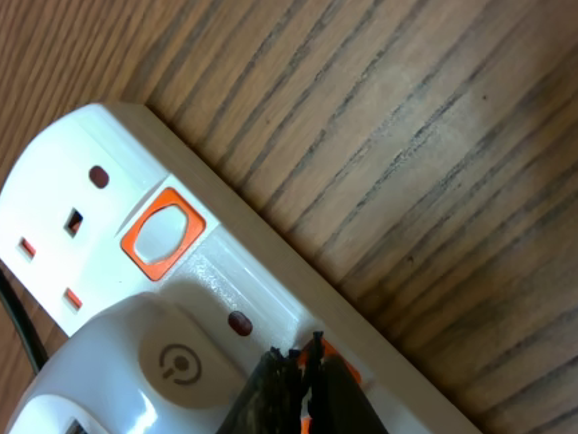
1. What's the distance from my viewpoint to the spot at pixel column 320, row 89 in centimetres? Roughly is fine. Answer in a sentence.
From the viewpoint of this photo, the spot at pixel column 320, row 89 is 11 centimetres away.
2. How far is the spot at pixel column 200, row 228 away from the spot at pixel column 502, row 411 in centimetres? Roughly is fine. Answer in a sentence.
The direct distance between the spot at pixel column 200, row 228 and the spot at pixel column 502, row 411 works out to 9 centimetres.
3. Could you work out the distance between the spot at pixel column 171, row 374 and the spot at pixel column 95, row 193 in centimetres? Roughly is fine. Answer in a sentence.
The spot at pixel column 171, row 374 and the spot at pixel column 95, row 193 are 6 centimetres apart.
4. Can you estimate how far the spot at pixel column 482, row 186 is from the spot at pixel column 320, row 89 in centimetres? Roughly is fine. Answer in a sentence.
The estimated distance from the spot at pixel column 482, row 186 to the spot at pixel column 320, row 89 is 5 centimetres.
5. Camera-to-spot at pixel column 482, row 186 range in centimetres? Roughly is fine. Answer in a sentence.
Looking through the camera, the spot at pixel column 482, row 186 is about 10 centimetres away.
